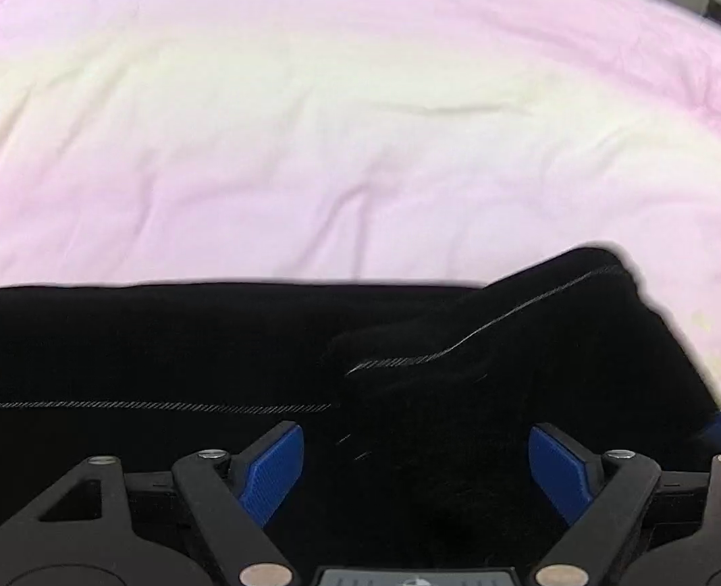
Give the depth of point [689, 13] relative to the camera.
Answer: 99.0 centimetres
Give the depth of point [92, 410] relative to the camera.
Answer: 20.0 centimetres
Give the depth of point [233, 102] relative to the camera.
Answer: 42.3 centimetres
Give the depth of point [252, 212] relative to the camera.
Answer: 35.1 centimetres
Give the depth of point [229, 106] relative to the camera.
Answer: 42.1 centimetres
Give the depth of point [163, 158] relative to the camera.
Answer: 36.8 centimetres
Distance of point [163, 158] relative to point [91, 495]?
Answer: 33.5 centimetres
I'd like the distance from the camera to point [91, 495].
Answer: 8.4 centimetres
